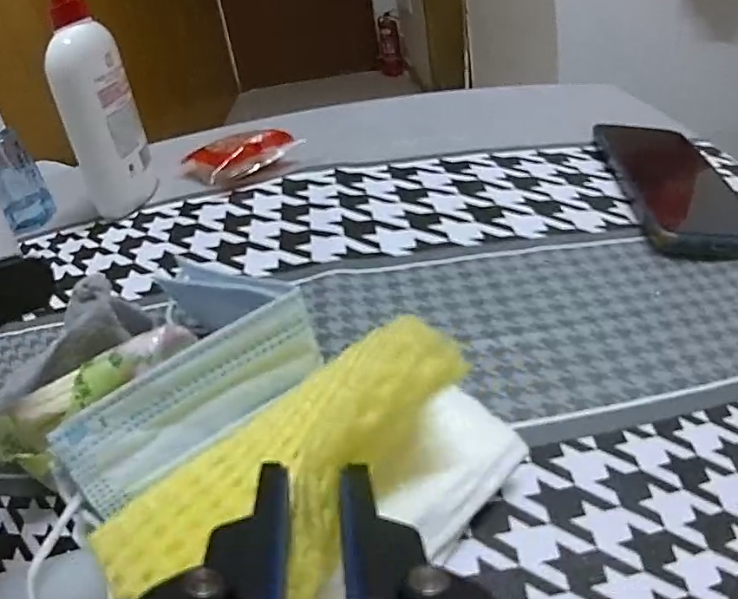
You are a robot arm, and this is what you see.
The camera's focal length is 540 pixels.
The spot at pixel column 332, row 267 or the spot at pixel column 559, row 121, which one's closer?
spot at pixel column 332, row 267
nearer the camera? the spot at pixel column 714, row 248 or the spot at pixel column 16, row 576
spot at pixel column 16, row 576
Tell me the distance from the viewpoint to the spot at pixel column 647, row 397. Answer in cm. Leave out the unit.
17.7
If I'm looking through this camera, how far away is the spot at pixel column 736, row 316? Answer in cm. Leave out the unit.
20.4
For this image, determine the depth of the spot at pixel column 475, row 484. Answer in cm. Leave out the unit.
13.8
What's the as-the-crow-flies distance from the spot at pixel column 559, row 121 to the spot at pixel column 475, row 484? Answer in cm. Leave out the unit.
35.9
